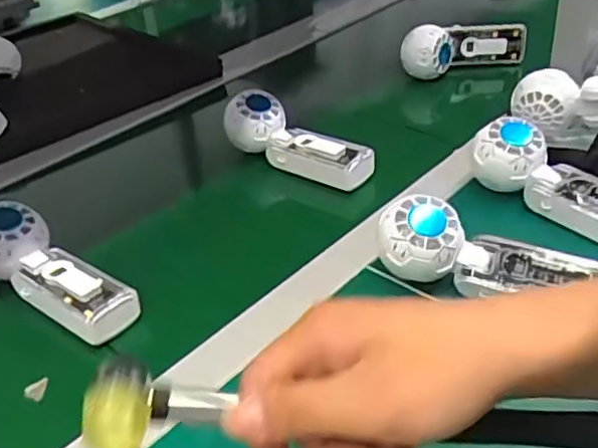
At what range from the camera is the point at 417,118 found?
0.79 metres

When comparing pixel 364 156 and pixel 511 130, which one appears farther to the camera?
pixel 364 156

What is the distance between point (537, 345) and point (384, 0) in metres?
1.17

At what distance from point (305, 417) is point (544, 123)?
454 mm

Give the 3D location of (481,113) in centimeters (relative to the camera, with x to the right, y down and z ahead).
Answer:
(23.4, -14.2, 79.6)

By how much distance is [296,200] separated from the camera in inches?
25.19

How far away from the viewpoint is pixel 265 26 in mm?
1521

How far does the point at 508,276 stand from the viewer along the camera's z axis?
43.3cm

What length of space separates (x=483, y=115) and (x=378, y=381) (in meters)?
0.63

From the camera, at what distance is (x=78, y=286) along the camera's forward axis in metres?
0.46

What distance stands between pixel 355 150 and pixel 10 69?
535 mm

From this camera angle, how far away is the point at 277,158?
24.34 inches

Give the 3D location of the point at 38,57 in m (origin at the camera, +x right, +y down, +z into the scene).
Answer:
(-0.419, -0.268, 1.002)

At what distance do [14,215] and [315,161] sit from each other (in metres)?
0.27

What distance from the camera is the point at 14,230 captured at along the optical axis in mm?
497

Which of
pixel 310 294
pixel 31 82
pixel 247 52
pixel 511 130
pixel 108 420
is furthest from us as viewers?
pixel 247 52

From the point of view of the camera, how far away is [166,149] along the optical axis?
2.830ft

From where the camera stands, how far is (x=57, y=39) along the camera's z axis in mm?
996

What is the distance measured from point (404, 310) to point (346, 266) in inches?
9.31

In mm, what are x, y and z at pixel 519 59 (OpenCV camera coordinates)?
(278, -207, 787)

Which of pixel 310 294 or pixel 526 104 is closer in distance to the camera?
pixel 310 294

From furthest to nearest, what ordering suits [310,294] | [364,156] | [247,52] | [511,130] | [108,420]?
[247,52], [364,156], [511,130], [310,294], [108,420]

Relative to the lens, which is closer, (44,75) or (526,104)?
(526,104)
